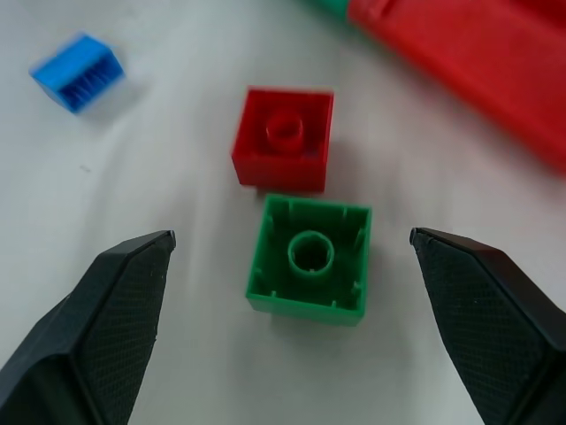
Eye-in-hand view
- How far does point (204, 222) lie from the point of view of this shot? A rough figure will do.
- roughly 135 mm
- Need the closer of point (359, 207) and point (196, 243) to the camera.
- point (359, 207)
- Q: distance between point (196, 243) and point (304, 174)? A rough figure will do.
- roughly 48 mm
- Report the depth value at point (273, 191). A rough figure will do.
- roughly 135 mm
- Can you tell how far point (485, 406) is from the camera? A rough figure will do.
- roughly 69 mm
